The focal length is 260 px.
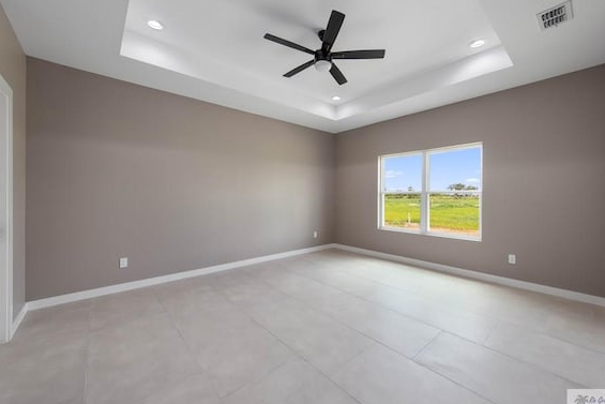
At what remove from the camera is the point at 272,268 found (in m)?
4.42

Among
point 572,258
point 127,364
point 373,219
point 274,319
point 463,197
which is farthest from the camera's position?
point 373,219

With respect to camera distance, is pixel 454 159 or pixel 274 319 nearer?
pixel 274 319

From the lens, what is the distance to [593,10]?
6.72ft

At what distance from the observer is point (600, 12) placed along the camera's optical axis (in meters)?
2.07

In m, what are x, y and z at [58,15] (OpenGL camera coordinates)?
(-2.06, 1.58, -2.18)

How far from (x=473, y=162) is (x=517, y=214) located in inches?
38.2

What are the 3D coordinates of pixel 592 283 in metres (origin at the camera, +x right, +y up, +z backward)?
(3.36, -0.94, -2.99)

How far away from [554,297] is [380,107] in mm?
3468

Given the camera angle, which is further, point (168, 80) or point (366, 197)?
point (366, 197)

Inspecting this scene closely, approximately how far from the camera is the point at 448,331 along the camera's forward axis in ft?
7.84

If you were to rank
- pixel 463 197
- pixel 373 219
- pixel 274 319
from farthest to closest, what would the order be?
pixel 373 219 → pixel 463 197 → pixel 274 319

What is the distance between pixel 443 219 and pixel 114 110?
5155 mm

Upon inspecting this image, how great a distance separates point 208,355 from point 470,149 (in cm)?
442

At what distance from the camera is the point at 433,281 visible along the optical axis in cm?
377

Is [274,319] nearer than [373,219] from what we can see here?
Yes

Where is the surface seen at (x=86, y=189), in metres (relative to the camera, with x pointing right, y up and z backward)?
(-2.61, 0.16, -3.15)

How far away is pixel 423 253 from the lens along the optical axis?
4552mm

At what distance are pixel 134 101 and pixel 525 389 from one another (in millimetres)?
4801

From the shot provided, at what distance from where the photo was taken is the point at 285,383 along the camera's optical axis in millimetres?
1753

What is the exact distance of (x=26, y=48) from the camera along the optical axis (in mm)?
2654

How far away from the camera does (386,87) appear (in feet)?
13.7

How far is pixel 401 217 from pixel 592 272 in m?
2.55
